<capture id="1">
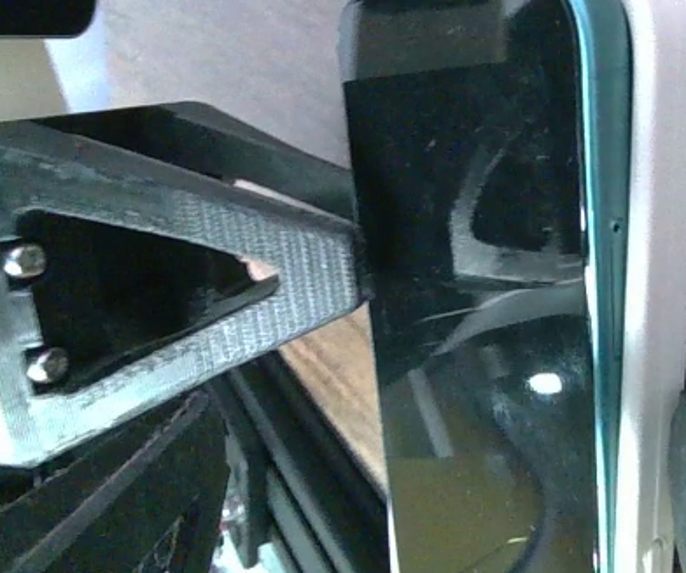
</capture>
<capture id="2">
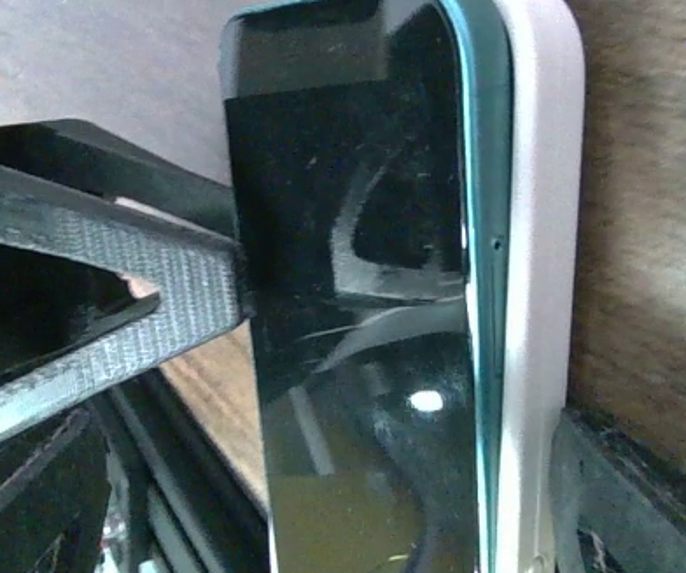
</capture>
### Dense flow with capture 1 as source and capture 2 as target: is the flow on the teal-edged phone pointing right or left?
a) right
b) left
b

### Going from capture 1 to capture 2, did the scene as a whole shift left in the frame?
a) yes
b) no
a

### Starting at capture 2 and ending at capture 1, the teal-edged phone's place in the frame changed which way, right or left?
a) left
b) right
b

